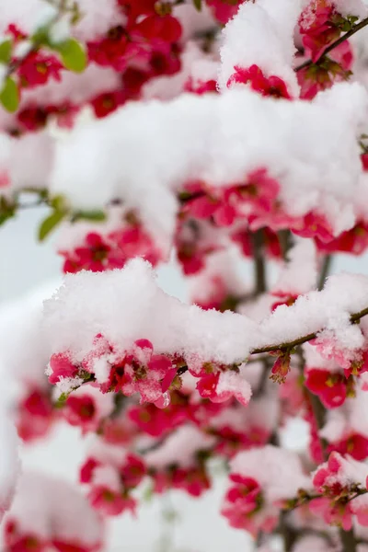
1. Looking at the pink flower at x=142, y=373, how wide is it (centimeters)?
4 centimeters
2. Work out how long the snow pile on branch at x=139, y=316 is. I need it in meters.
0.12 meters
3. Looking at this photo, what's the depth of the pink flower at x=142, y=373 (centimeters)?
54 centimeters
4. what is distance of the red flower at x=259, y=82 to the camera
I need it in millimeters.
563 millimeters
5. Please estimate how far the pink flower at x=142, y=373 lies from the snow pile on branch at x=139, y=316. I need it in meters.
0.03 meters
